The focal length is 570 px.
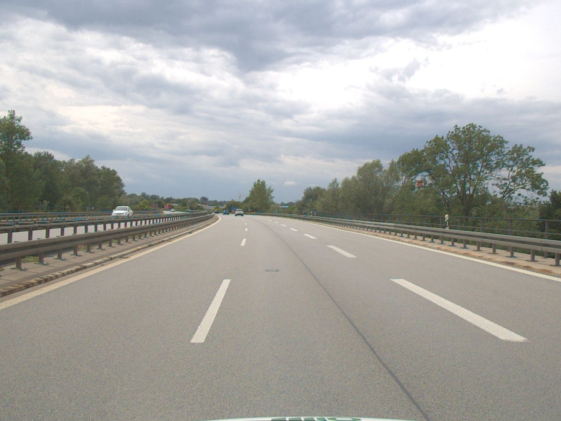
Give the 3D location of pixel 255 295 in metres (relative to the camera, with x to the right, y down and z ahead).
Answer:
(-0.44, 1.43, 10.03)

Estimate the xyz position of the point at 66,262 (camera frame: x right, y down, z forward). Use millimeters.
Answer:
(-5484, 1272, 14579)

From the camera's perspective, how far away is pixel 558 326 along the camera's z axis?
23.5 ft

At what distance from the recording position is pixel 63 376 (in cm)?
517

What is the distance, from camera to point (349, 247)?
2226cm

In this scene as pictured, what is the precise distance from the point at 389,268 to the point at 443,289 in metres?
3.67

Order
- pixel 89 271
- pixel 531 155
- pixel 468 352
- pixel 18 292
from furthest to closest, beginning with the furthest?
pixel 531 155
pixel 89 271
pixel 18 292
pixel 468 352

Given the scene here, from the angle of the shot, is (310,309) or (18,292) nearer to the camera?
(310,309)

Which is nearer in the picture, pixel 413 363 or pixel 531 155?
pixel 413 363

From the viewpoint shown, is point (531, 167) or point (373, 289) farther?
point (531, 167)

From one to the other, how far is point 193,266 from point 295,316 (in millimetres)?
7447

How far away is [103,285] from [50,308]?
2553mm

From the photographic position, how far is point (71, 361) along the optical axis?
18.4ft

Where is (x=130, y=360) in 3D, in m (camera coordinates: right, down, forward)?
(-1.49, 1.42, 5.66)

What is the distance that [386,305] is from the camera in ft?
29.2

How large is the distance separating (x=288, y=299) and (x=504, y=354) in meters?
4.32

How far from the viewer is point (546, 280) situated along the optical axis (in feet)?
39.0

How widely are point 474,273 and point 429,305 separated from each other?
4.72 meters

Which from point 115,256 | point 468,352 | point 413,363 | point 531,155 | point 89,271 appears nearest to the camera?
point 413,363

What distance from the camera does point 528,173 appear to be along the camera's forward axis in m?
60.3

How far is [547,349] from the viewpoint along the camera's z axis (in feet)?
19.7

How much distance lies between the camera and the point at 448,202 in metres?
68.0

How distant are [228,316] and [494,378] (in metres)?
3.94
